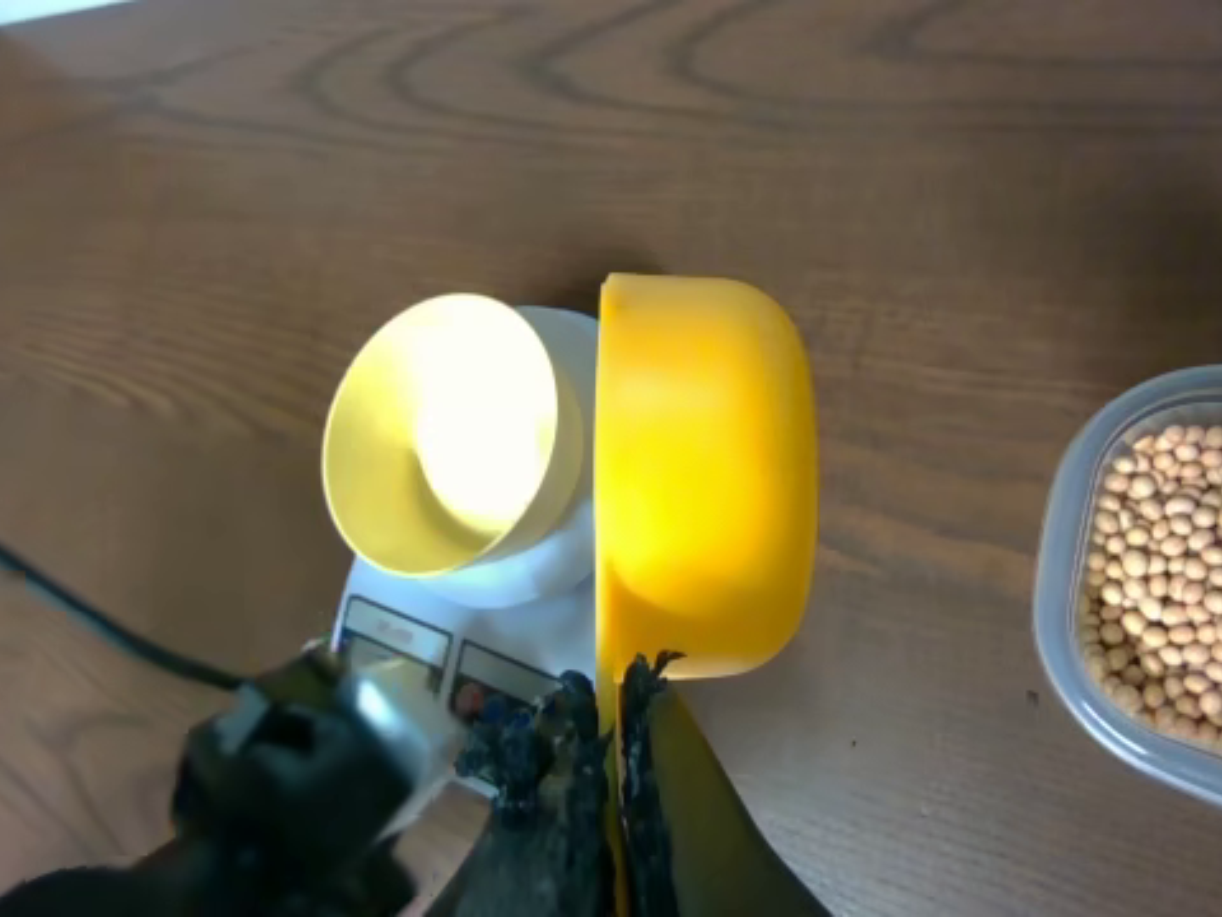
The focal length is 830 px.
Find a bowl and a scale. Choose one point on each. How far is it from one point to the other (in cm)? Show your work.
Bowl: at (451, 459), depth: about 38.2 cm
Scale: at (490, 622), depth: about 37.4 cm
Difference across the image: about 7.6 cm
Depth difference = 38.2 - 37.4 = 0.8 cm
Distance = sqrt(difference across the image^2 + depth difference^2) = sqrt(7.6^2 + 0.8^2) = 7.6 cm
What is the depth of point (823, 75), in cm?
39.3
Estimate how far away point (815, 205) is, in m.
0.378
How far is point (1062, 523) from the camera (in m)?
0.243
